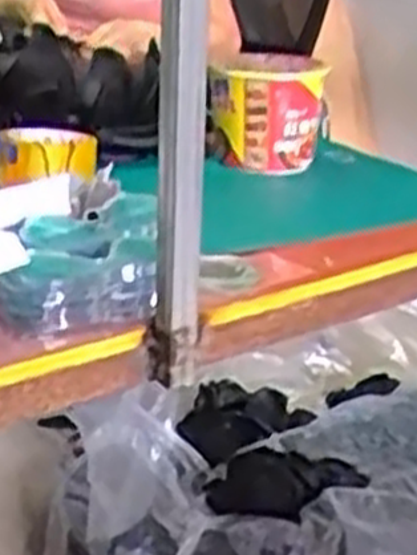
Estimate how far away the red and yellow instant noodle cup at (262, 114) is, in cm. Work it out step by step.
Opposite edges: (211, 110), (323, 110)
Actual span ~ 12.0 cm
Span in the image = 323 - 211 = 112 px
Focal length ~ 1060 px
Depth = focal length * actual span / span in the image = 1060 * 12.0 / 112 = 113.6 cm
